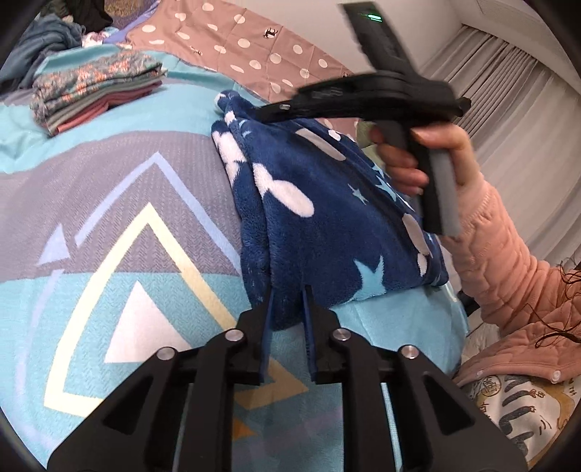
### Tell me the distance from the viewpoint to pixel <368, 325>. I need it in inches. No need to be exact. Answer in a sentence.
The estimated depth of pixel <368, 325> from the camera is 6 inches.

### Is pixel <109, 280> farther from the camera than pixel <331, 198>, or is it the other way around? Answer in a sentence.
Of pixel <109, 280> and pixel <331, 198>, the one sitting further away is pixel <331, 198>.

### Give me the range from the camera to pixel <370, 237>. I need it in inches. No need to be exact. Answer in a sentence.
In camera coordinates, pixel <370, 237> has a depth of 7 inches.

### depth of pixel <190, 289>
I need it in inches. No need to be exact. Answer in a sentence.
The distance from the camera to pixel <190, 289> is 4 inches.

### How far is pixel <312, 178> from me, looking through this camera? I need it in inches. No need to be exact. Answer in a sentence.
From the lens, pixel <312, 178> is about 7 inches away.

